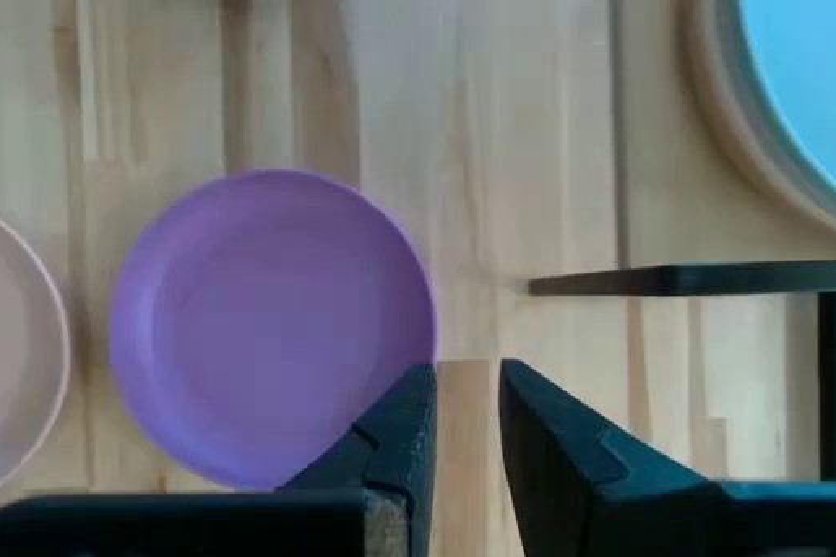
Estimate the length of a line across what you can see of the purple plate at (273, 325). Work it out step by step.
Physical span: about 19.6 cm
Edge pixels: (135, 421), (385, 214)
Span in the image = sqrt((385 - 135)^2 + (421 - 214)^2) = 325 px
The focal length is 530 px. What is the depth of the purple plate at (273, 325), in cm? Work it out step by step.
Distance from the camera = focal length * physical span / span in the image = 530 * 19.6 / 325 = 32.0 cm
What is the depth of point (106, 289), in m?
0.335
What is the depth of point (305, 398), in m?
0.343
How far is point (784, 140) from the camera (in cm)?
17.2
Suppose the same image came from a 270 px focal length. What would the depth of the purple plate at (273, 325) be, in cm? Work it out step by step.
Distance from the camera = focal length * physical span / span in the image = 270 * 19.6 / 325 = 16.3 cm
